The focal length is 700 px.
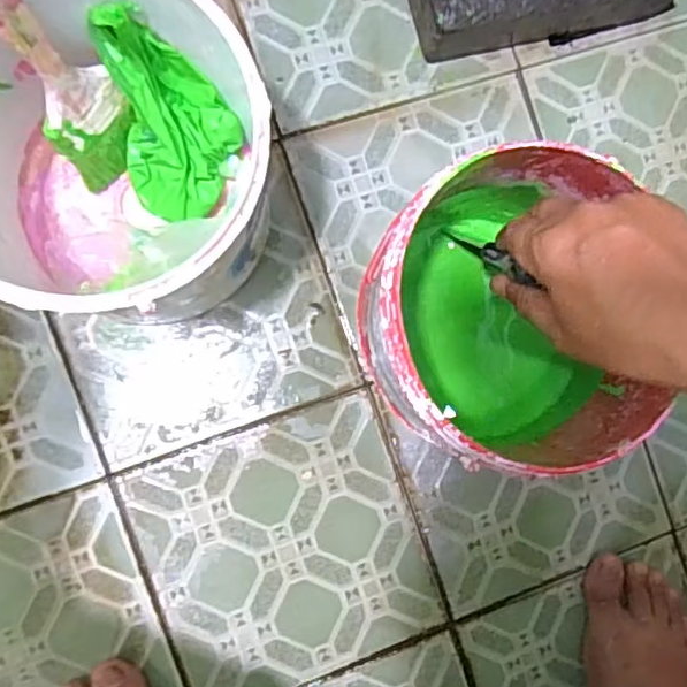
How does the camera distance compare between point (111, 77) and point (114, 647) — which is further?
point (114, 647)

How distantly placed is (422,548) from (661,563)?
205 mm

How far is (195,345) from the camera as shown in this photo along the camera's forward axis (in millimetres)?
553

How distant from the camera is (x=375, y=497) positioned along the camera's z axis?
55.4 centimetres

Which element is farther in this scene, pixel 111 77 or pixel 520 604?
pixel 520 604

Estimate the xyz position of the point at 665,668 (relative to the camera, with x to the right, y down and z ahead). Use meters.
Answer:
(0.251, 0.254, 0.516)

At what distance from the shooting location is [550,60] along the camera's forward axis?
582mm

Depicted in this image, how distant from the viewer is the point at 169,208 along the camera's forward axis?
52.6 centimetres

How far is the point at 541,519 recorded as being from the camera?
0.558 meters

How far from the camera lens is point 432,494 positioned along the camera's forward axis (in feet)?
1.817

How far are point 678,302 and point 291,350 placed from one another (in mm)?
326

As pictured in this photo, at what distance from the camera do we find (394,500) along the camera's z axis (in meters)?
0.554

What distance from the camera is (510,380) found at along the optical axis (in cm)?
53.7

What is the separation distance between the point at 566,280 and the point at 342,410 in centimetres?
27.3

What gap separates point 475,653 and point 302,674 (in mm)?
139

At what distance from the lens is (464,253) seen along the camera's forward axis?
0.548 meters

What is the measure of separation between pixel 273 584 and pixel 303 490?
0.075 meters

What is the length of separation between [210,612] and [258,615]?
3.6 cm

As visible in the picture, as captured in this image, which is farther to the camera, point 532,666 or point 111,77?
point 532,666

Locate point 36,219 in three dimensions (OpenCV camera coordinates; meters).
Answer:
(-0.221, -0.089, 0.546)

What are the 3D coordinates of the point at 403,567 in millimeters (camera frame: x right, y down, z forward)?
(49, 179, 552)
